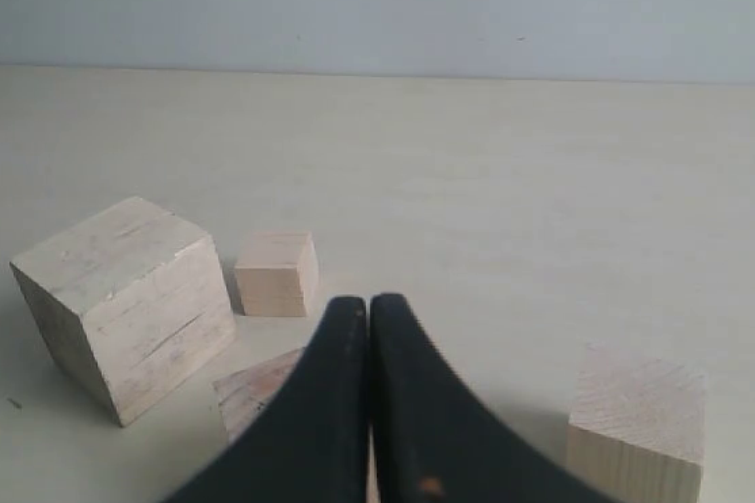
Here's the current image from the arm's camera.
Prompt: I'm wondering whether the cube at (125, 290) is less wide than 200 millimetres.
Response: Yes.

